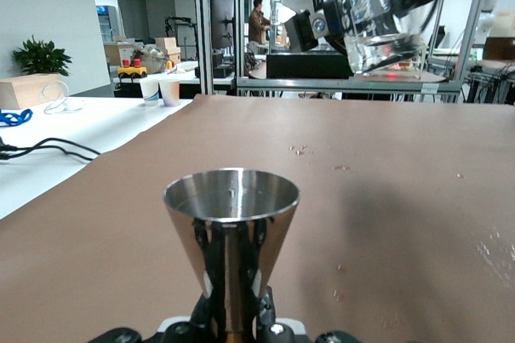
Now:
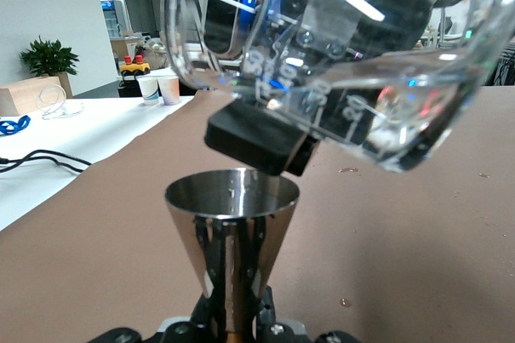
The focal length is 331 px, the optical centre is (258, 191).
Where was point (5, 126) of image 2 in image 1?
[9, 117]
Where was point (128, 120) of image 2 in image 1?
[130, 118]
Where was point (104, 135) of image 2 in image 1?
[108, 130]
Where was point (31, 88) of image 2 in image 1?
[34, 83]
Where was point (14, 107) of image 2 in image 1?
[15, 101]
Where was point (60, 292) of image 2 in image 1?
[85, 257]
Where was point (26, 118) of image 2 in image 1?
[29, 112]
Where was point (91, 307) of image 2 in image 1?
[115, 269]
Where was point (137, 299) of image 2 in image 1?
[157, 263]
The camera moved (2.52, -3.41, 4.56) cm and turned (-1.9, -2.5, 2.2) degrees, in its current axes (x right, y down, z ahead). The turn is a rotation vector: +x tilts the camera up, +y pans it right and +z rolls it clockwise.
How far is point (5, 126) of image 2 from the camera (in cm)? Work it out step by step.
In image 1: (9, 117)
Lens distortion: small
Corrected for the turn = (9, 117) rotated by (1.9, 2.5, -2.2) degrees = (26, 117)
Disparity in x = 26 - 5 = 21 px
Pixels from centre = 26 - 258 = -232 px
Depth = (focal length * move right - pixels from centre * move ahead) / disparity = (331 * 2.52 - (-232) * 4.56) / 21 = (834.12 - (-1057.92)) / 21 = 1892.04 / 21 = 90.1 cm
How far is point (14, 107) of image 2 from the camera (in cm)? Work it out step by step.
In image 1: (15, 101)
Lens distortion: small
Corrected for the turn = (15, 101) rotated by (1.9, 2.5, -2.2) degrees = (31, 101)
Disparity in x = 31 - 14 = 17 px
Pixels from centre = 31 - 258 = -227 px
Depth = (focal length * move right - pixels from centre * move ahead) / disparity = (331 * 2.52 - (-227) * 4.56) / 17 = (834.12 - (-1035.12)) / 17 = 1869.24 / 17 = 110.0 cm
